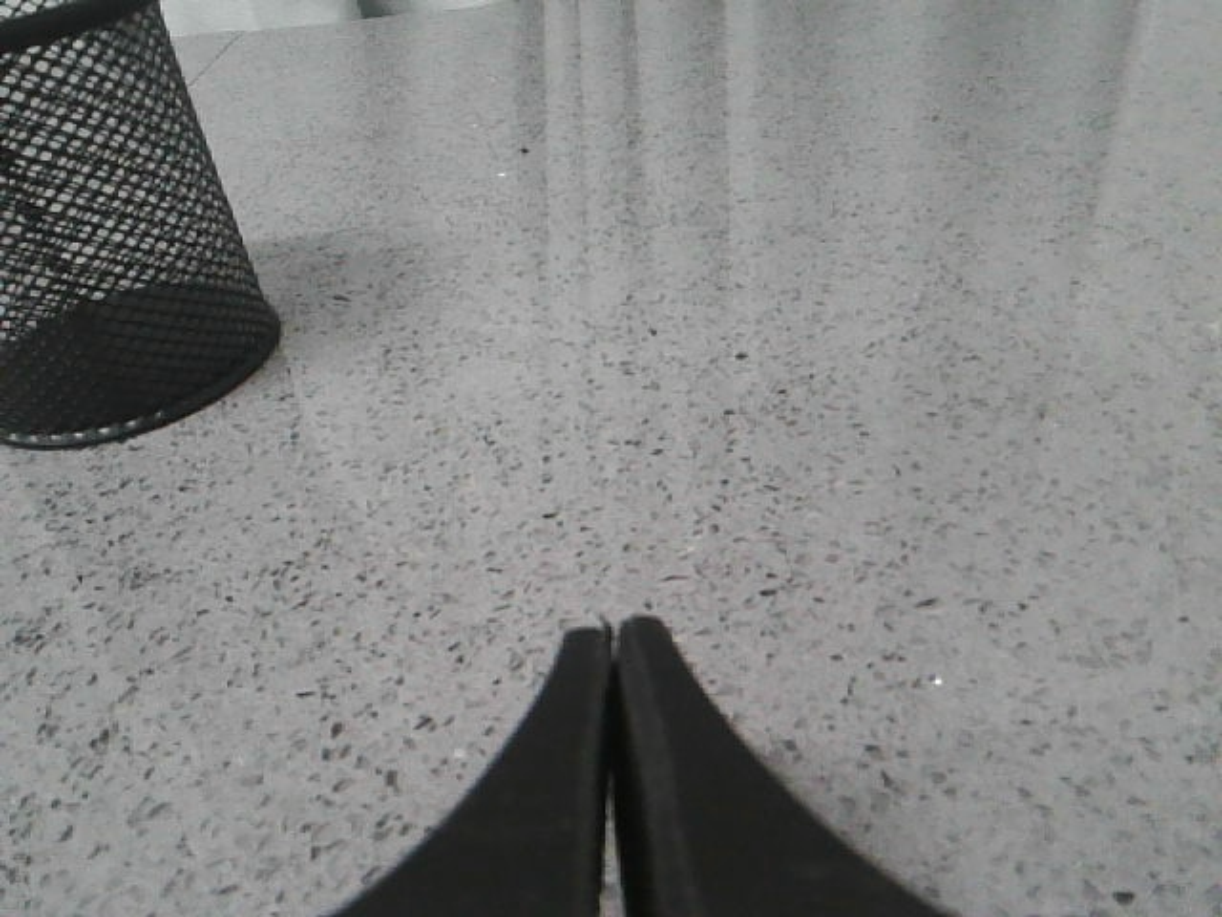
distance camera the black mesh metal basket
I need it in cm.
About 22.9cm from the camera.
